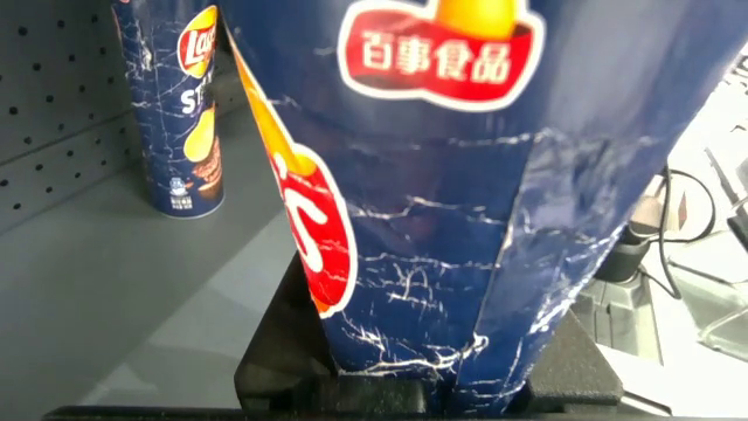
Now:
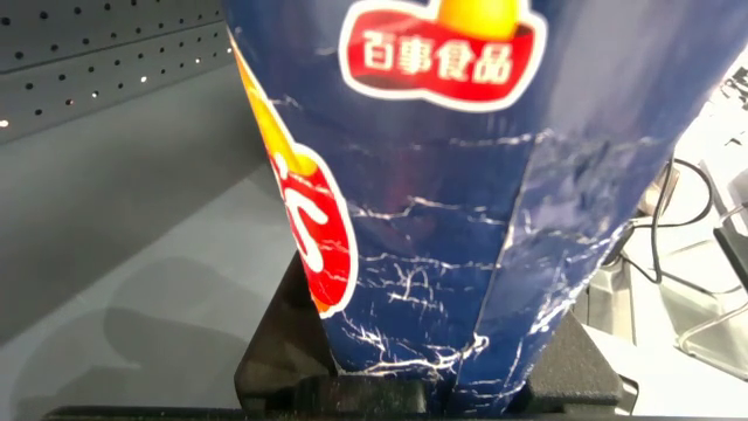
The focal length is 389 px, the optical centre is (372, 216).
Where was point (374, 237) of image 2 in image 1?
on the gripper
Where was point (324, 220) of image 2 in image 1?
on the gripper
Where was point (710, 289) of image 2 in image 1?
[728, 280]
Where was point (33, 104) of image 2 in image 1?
[11, 199]
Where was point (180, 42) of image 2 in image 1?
hidden
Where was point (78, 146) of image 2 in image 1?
[63, 235]
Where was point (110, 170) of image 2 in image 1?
[97, 257]
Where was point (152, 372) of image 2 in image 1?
out of view
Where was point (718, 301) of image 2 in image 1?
[738, 291]
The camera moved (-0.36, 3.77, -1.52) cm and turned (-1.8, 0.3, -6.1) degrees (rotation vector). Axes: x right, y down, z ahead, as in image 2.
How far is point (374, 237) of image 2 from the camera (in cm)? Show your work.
Match in image 1: it moves with the camera, so can't triangulate
Estimated depth ≈ 5.2 cm
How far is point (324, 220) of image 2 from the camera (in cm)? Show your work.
Match in image 1: it moves with the camera, so can't triangulate
Estimated depth ≈ 5.3 cm
